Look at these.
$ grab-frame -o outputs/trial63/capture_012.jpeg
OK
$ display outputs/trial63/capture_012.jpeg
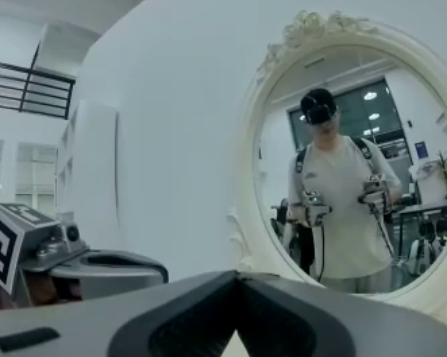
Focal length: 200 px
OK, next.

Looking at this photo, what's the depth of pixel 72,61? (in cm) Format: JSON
{"result_cm": 319.4}
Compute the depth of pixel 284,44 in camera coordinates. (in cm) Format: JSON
{"result_cm": 42.4}
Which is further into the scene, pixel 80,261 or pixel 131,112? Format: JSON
{"result": "pixel 131,112"}
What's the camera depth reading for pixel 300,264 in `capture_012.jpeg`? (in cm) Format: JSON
{"result_cm": 45.6}
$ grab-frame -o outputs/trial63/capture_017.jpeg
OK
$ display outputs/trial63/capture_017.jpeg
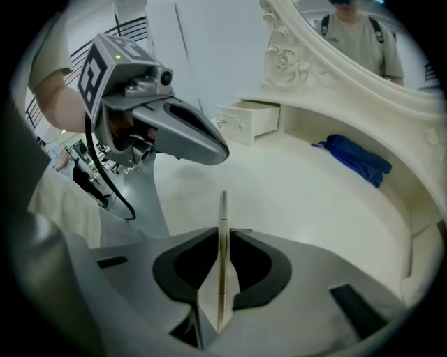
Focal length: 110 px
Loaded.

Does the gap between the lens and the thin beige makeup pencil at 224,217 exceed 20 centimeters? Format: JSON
{"result": false}
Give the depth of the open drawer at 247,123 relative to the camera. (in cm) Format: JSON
{"result_cm": 19.2}
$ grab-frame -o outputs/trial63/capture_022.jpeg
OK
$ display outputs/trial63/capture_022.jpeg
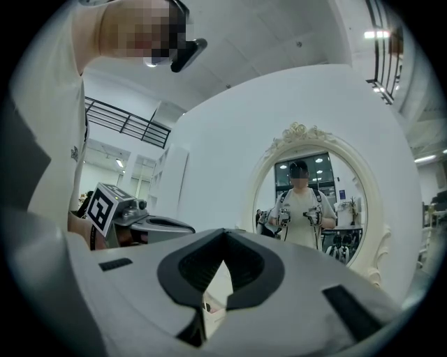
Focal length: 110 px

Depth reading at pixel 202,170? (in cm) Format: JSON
{"result_cm": 94.0}
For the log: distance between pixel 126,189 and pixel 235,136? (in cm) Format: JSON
{"result_cm": 343.1}
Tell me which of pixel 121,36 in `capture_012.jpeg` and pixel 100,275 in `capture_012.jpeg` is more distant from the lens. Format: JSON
{"result": "pixel 121,36 in `capture_012.jpeg`"}
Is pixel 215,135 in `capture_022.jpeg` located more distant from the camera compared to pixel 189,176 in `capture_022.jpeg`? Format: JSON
{"result": false}
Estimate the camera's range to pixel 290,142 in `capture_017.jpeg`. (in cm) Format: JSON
{"result_cm": 21.3}
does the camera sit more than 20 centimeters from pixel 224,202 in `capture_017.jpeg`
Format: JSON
{"result": false}
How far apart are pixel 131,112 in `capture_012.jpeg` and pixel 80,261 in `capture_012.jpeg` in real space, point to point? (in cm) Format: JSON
{"result_cm": 107.2}
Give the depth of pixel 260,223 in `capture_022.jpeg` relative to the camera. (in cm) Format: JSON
{"result_cm": 46.9}
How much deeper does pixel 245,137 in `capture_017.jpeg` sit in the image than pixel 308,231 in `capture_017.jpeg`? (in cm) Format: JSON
{"result_cm": 12.6}
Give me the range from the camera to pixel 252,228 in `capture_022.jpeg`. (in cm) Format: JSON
{"result_cm": 45.7}
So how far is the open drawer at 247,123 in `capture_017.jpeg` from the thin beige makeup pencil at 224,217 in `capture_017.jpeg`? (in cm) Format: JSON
{"result_cm": 17.5}
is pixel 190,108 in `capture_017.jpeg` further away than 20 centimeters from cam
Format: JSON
{"result": false}
